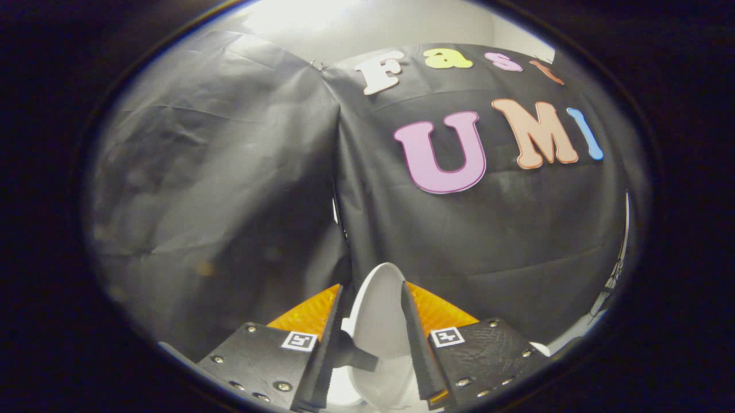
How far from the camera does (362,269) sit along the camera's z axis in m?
0.628

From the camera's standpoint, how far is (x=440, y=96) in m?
0.587

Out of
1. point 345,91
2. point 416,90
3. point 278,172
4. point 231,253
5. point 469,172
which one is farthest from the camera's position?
point 345,91

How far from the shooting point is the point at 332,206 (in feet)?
2.088

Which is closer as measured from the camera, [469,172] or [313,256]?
[313,256]

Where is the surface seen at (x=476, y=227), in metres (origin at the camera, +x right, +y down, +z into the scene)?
(0.344, 0.050, 0.548)

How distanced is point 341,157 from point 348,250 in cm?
40.6

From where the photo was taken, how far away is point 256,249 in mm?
348

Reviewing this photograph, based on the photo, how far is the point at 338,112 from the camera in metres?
0.745

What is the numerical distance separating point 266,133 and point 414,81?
0.681 meters

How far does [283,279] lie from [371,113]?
0.804 metres

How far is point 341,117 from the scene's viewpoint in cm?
74.9

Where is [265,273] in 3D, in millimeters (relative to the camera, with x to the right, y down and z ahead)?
(-236, 151, 352)

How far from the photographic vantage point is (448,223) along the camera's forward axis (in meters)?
0.590

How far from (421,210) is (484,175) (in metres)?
0.265

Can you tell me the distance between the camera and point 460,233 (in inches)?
22.47

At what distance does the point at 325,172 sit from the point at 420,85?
612 mm

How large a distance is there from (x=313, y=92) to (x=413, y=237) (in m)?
0.879

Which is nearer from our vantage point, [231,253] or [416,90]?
[231,253]

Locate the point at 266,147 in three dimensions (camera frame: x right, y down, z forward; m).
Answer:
(-0.305, -0.222, 0.450)

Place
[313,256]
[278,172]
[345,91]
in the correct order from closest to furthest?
[278,172], [313,256], [345,91]

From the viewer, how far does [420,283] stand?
2.010 feet

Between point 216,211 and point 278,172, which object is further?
point 278,172
